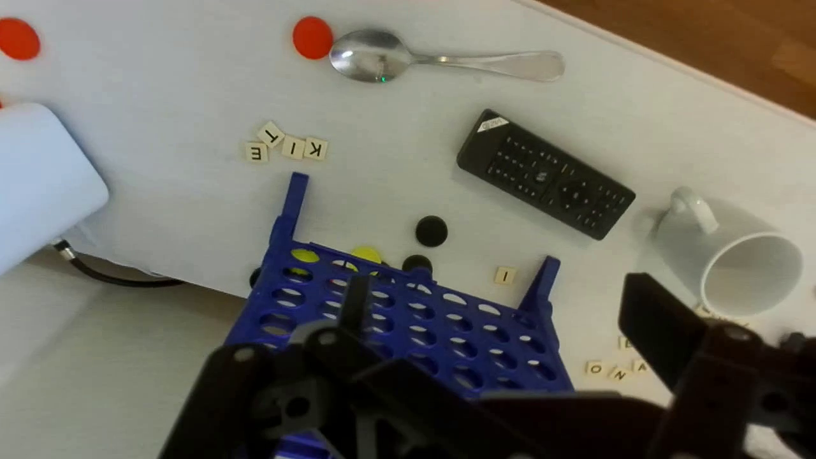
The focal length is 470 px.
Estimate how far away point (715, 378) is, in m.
0.092
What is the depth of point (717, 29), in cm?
97.7
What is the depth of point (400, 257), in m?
0.482
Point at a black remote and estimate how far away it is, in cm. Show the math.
Position in the image: (544, 176)
Endpoints: (530, 205), (561, 149)
Apparent size = sqrt((561 - 530)^2 + (205 - 149)^2) = 64 px
Actual size: about 5.5 cm
Depth = focal length * actual size / apparent size = 470 * 5.5 / 64 = 40.4 cm
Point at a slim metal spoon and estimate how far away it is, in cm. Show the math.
Position in the image: (373, 56)
Endpoints: (328, 55), (561, 55)
Apparent size = 561 - 328 = 233 px
Actual size: about 19.3 cm
Depth = focal length * actual size / apparent size = 470 * 19.3 / 233 = 38.9 cm
